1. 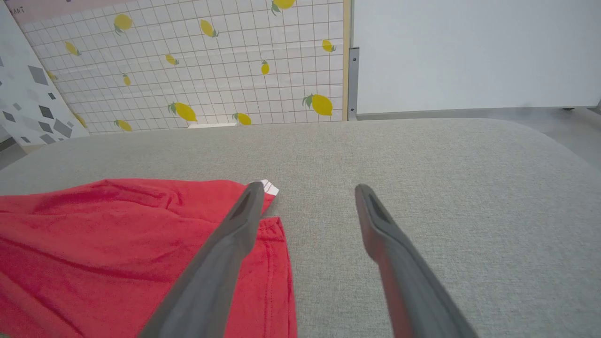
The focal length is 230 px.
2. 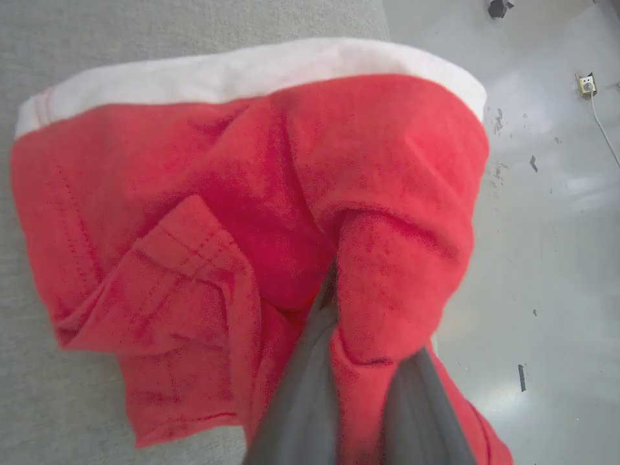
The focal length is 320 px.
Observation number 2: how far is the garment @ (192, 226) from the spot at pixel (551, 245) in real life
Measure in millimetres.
1378
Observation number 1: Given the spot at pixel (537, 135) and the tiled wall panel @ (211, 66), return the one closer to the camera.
spot at pixel (537, 135)
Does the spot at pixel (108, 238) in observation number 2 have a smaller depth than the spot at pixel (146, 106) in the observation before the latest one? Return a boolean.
true
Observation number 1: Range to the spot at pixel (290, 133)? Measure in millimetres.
413
